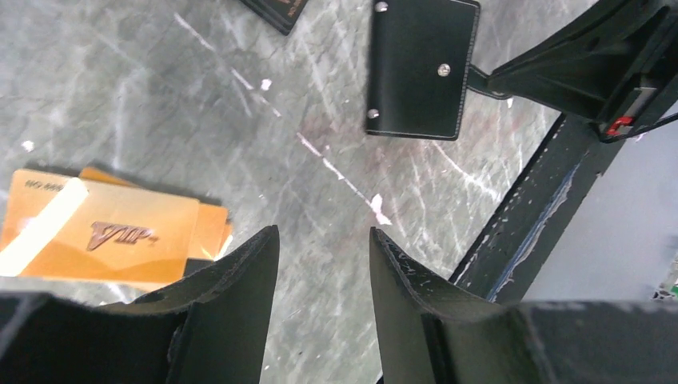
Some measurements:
Advancing 20 cm: do the gripper fingertips pass the card holder seen at x=422, y=40? Write 1 for yes and 0 for no. 1
With the card holder seen at x=422, y=40 as the goal, is the required motion of the orange card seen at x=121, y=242 to the left or to the right in the image? right
Relative to the orange card, is the card holder seen at x=422, y=40 up or down in the image? up
